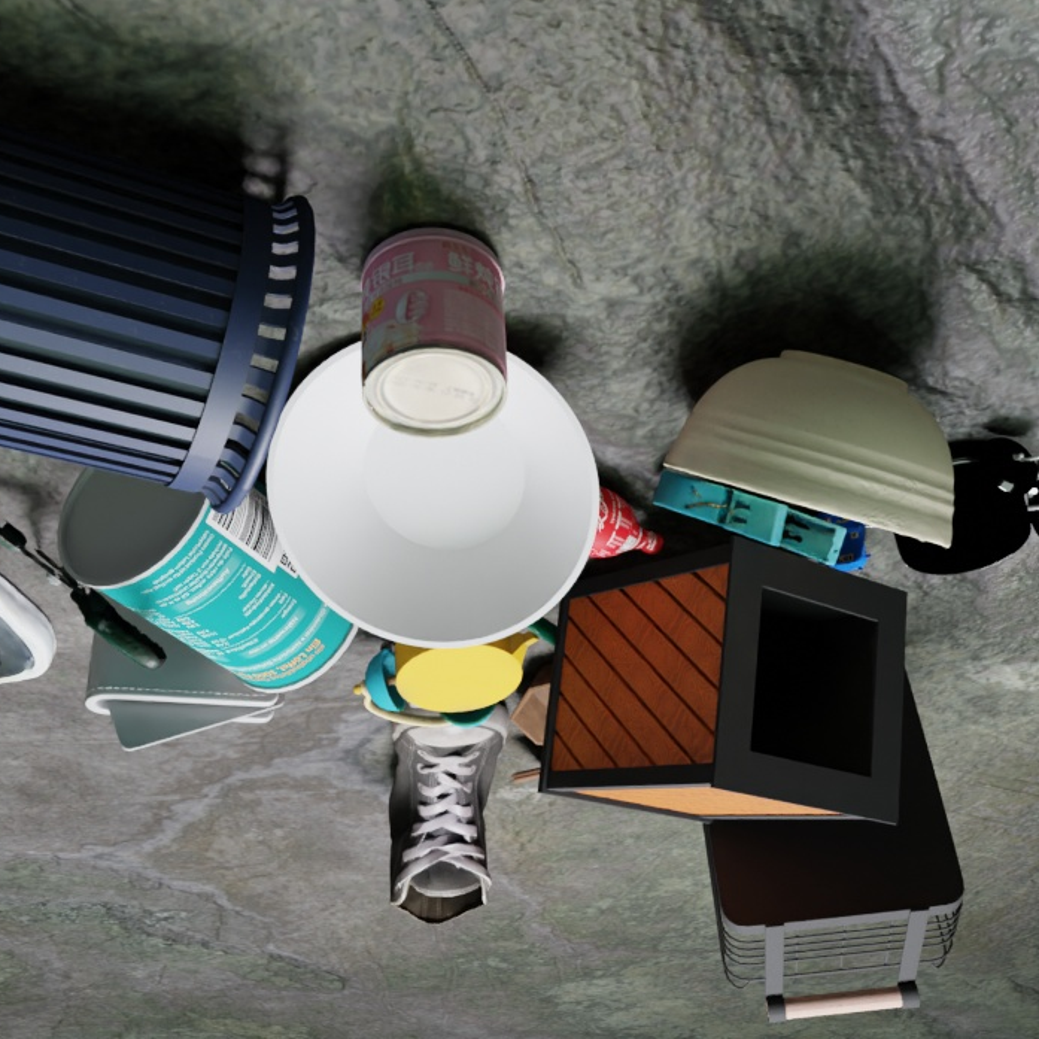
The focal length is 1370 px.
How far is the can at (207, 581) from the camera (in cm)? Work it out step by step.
Opposite edges: (77, 481), (347, 646)
Physical size across the view ≈ 17.6 cm
Apparent size = √((347 − 77)² + (646 − 481)²) = 316 px
Depth = focal length × physical size ÷ apparent size = 1370 × 17.6 ÷ 316 = 76.3 cm
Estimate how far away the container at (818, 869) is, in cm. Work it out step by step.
Opposite edges: (906, 684), (903, 1008)
Physical size across the view ≈ 23.8 cm
Apparent size = √((906 − 903)² + (1008 − 684)²) = 324 px
Depth = focal length × physical size ÷ apparent size = 1370 × 23.8 ÷ 324 = 100.6 cm
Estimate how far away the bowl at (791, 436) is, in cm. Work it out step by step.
Opposite edges: (686, 421), (955, 496)
Physical size across the view ≈ 14.3 cm
Apparent size = √((955 − 686)² + (496 − 421)²) = 279 px
Depth = focal length × physical size ÷ apparent size = 1370 × 14.3 ÷ 279 = 70.2 cm
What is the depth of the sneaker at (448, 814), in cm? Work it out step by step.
Opposite edges: (448, 724), (435, 922)
Physical size across the view ≈ 15.5 cm
Apparent size = √((448 − 435)² + (922 − 724)²) = 198 px
Depth = focal length × physical size ÷ apparent size = 1370 × 15.5 ÷ 198 = 107.2 cm
